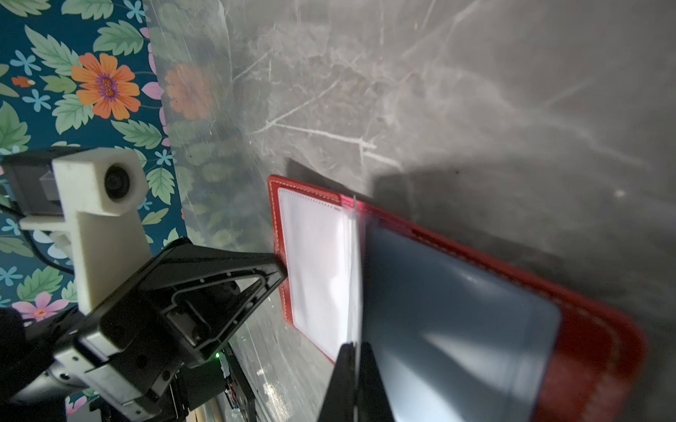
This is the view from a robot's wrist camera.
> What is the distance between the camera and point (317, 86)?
12.3 cm
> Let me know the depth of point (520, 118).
6.2 cm
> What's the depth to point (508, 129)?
6.4 cm
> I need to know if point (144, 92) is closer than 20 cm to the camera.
No
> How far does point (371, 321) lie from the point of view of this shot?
11.3 cm
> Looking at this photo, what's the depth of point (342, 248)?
12.4 cm
